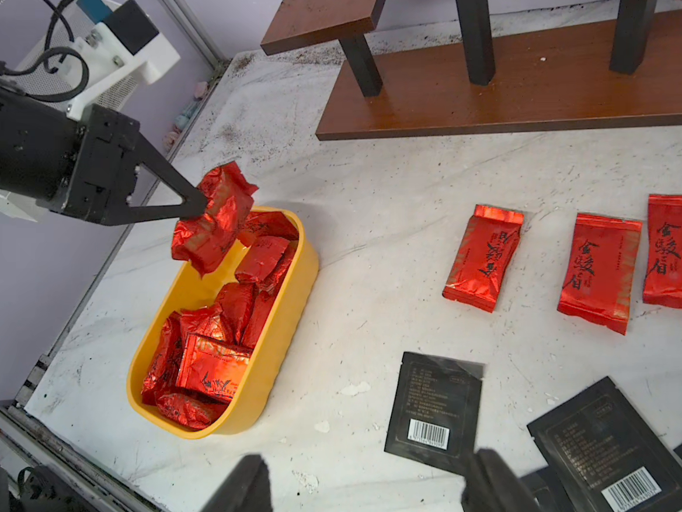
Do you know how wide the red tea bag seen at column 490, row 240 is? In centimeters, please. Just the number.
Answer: 5.2
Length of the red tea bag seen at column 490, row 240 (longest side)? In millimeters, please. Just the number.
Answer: 104
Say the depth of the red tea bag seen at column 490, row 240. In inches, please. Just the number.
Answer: 16.0
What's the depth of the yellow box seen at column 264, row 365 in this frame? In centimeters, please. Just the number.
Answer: 40.4
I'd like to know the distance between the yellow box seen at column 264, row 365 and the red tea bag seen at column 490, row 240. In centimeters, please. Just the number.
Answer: 26.1
